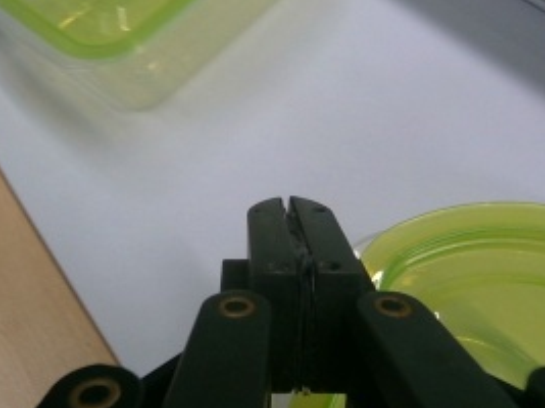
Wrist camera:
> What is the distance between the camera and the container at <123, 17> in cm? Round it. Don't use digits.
Twenty-four centimetres.
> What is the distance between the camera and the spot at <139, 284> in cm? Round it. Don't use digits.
Seventeen centimetres.
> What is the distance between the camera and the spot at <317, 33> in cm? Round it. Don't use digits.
Twenty-two centimetres.
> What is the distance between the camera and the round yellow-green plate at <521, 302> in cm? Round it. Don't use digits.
Sixteen centimetres.
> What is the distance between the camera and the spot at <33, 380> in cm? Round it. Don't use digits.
Sixteen centimetres.
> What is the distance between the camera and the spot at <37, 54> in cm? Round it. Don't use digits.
Twenty-three centimetres.
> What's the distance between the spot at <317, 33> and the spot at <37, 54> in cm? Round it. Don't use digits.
Fifteen centimetres.
